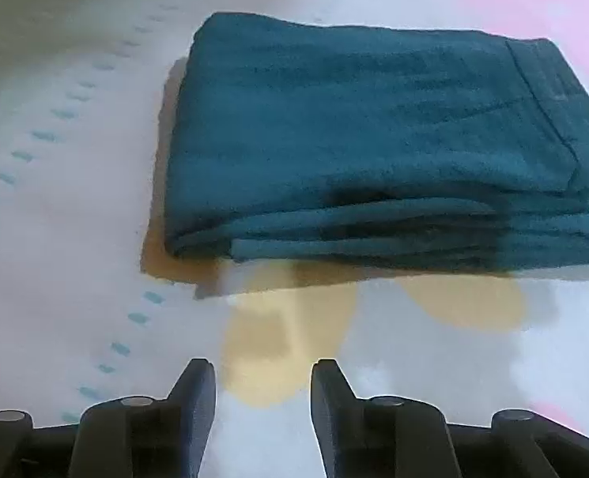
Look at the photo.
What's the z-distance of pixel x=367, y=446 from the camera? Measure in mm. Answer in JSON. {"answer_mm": 97}
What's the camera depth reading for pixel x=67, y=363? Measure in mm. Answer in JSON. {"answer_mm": 270}
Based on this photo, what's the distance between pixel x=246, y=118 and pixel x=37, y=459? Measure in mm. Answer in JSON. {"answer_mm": 295}
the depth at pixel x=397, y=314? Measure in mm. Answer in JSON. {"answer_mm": 301}
